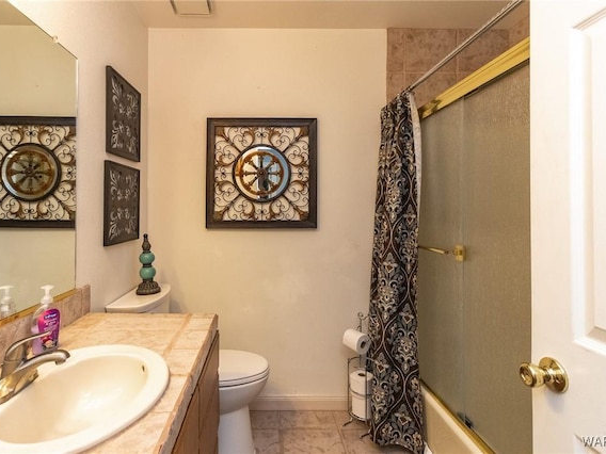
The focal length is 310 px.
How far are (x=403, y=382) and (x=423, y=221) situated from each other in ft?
2.89

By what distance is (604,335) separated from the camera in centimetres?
54

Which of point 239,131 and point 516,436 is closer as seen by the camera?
point 516,436

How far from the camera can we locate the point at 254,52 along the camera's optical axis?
6.46ft

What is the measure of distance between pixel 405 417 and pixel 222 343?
1146 millimetres

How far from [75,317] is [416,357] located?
158cm

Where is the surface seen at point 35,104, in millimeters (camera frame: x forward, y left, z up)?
(1015, 893, 408)

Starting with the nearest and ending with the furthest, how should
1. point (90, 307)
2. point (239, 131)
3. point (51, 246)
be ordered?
point (51, 246)
point (90, 307)
point (239, 131)

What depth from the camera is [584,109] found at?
0.57 m

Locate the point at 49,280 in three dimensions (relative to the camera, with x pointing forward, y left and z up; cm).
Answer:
(107, 89, -19)

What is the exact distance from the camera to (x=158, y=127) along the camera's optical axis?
1.96 metres

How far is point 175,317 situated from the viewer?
4.17 ft

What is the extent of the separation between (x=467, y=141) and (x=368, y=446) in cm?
166

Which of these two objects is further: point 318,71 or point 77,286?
point 318,71

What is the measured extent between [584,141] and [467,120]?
36.3 inches

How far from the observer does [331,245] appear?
201cm

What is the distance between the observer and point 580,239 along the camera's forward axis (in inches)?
22.7

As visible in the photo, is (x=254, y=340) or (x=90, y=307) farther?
(x=254, y=340)

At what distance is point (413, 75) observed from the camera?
6.60 feet

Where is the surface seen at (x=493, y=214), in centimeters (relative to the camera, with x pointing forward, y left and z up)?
(127, -78, 5)

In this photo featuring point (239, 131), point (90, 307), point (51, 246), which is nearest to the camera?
point (51, 246)

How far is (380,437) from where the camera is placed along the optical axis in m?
1.61

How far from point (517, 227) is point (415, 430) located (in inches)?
45.2
